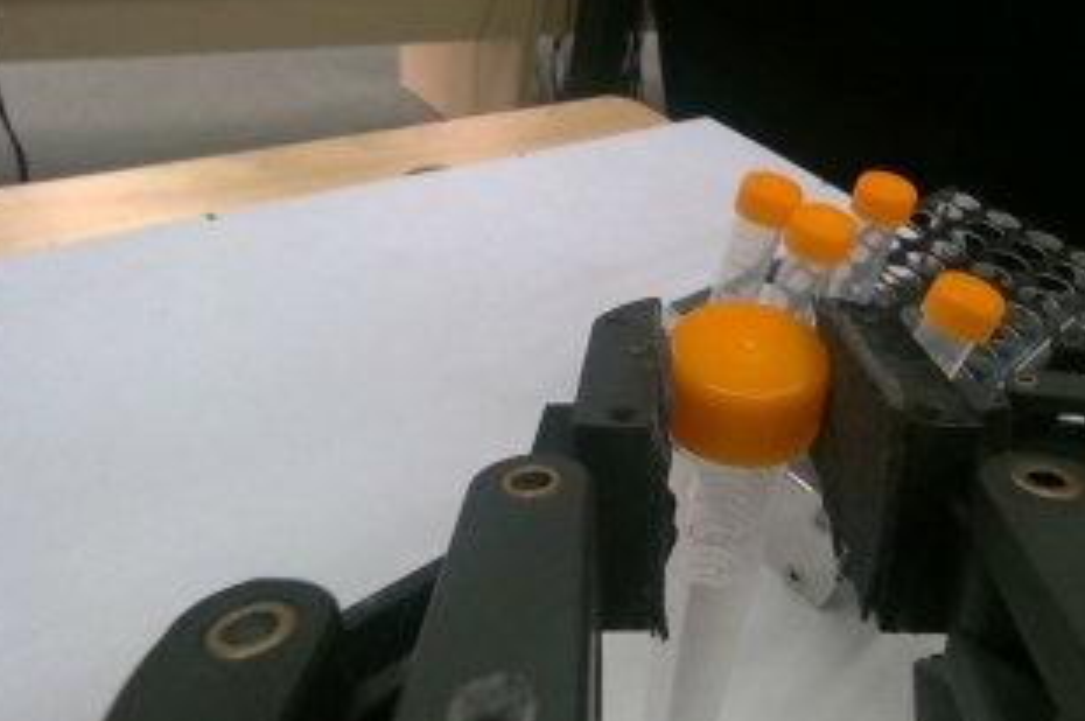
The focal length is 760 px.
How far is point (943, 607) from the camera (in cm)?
8.3
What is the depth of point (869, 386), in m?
0.09
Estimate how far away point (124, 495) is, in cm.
25.4
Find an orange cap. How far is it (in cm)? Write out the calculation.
Pixel: (964, 299)
Edge pixels: (932, 290), (998, 323)
Apparent size = √((998 - 932)² + (323 - 290)²) = 74 px
True size ≈ 2.0 cm
Distance from the camera = focal length × true size / apparent size = 760 × 2.0 / 74 = 20.5 cm
